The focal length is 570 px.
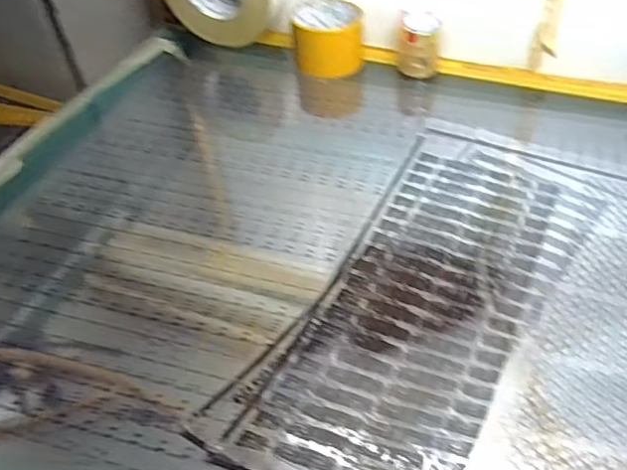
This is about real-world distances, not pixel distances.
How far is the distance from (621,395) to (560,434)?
0.188ft

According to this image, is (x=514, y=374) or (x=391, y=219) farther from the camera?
(x=391, y=219)

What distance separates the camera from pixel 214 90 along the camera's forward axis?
83.4 cm

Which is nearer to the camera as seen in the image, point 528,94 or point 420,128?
point 420,128

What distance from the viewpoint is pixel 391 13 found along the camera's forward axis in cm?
71.8

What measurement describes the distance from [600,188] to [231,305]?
13.99 inches

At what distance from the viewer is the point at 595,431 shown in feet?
1.008

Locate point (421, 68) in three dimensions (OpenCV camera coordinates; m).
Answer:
(0.129, -0.193, 0.667)

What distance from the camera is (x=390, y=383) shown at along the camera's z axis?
0.372 meters

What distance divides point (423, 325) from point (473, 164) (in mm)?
206

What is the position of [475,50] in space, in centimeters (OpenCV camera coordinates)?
(20.2, -22.6, 69.8)

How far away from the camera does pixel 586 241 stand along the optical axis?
0.465m

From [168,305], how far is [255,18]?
1.339 feet

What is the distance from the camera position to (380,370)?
38.3 centimetres

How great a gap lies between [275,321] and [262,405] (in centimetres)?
7.6

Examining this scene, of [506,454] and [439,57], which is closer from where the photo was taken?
[506,454]

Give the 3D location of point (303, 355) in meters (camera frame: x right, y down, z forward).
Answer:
(-0.006, 0.087, 0.404)

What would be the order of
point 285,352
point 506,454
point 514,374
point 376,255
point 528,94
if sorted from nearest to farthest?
point 506,454 → point 514,374 → point 285,352 → point 376,255 → point 528,94

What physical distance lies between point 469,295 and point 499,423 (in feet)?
0.416

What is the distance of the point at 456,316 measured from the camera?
1.370 feet

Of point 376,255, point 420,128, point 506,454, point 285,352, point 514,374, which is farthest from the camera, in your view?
point 420,128

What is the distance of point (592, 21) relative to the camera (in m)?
0.719

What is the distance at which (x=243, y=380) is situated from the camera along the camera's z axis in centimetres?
39.1
